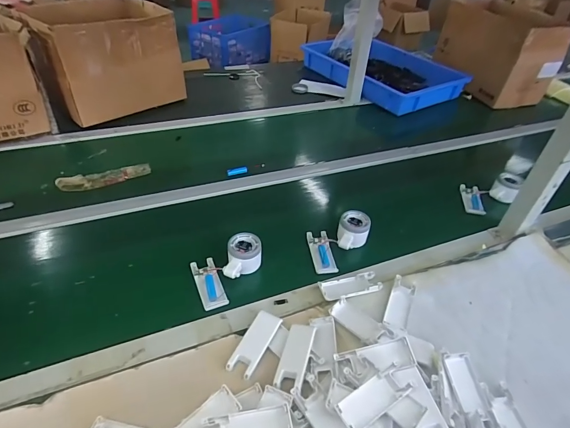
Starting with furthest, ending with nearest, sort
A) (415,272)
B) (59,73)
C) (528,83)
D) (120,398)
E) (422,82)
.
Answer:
(422,82)
(528,83)
(59,73)
(415,272)
(120,398)

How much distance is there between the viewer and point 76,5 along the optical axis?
101.6cm

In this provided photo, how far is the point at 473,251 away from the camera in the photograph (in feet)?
2.242

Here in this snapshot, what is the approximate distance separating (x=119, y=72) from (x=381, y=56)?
106.4 cm

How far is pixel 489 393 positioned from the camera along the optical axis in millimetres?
485

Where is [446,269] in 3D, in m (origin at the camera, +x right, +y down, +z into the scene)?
(0.298, 0.102, 0.651)

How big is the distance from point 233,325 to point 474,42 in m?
1.363

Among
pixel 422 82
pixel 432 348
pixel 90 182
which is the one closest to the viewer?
pixel 432 348

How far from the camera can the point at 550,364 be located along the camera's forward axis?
0.531m

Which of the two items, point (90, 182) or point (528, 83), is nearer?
point (90, 182)

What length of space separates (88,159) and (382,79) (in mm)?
1037

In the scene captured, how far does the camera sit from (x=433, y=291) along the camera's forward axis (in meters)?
0.611

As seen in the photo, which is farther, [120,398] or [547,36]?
[547,36]

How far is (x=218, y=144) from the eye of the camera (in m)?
1.015

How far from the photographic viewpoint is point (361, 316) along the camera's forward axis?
55.4 centimetres

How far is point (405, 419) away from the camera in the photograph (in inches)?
16.89

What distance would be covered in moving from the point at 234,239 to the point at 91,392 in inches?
11.75

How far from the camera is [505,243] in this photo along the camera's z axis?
2.342ft

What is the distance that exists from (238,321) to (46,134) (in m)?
0.776

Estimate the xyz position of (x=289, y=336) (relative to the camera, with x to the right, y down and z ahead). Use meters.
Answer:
(0.007, 0.183, 0.529)

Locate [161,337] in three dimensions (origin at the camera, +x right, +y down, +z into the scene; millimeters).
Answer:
(-185, 185, 530)

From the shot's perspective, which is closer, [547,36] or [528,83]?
[547,36]

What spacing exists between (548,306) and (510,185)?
306 mm
